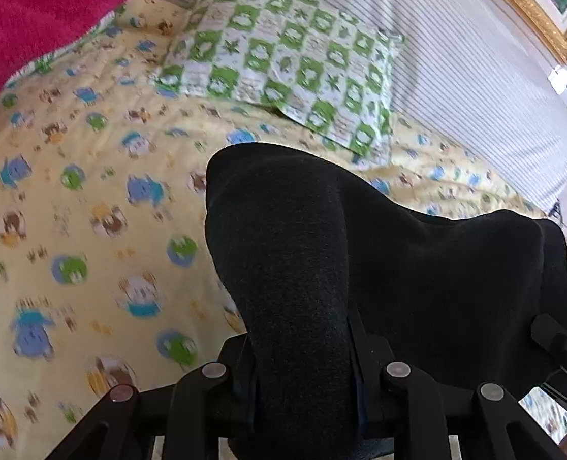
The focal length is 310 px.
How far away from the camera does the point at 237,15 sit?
0.35m

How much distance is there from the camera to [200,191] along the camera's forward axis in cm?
28.4

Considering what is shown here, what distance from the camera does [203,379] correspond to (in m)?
0.07

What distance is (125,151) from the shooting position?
0.878 ft

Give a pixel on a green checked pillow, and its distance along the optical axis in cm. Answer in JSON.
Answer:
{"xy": [282, 61], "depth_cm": 38.2}

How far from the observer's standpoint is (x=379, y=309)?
0.14m

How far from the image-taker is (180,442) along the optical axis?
0.05 m

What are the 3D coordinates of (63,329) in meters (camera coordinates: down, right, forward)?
(0.063, -0.141, 0.158)

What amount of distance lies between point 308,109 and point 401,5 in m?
0.28

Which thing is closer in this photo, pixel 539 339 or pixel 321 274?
pixel 321 274

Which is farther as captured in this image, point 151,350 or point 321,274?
point 151,350

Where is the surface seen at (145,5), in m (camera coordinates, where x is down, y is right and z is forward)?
(-0.370, -0.238, 0.388)

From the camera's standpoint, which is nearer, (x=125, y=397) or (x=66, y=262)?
(x=125, y=397)

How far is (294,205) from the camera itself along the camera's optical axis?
11.7 centimetres

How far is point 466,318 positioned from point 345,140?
360 mm

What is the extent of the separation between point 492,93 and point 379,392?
71.7 centimetres

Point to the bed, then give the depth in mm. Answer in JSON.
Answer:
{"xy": [58, 244], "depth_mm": 189}

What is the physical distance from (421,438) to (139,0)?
23.81 inches

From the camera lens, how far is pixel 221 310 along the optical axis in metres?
0.22

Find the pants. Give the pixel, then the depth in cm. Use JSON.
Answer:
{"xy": [363, 254], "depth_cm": 15.4}
